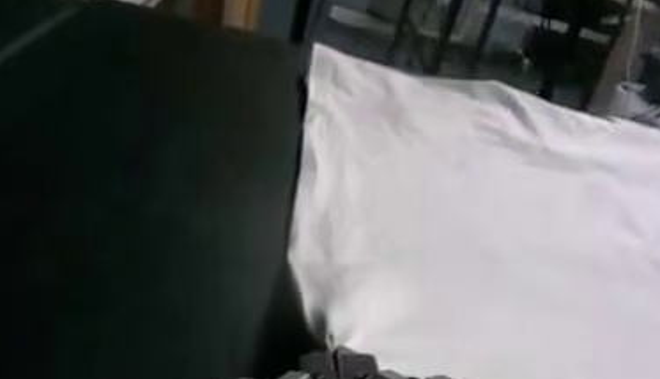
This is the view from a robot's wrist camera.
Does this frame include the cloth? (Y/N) Y
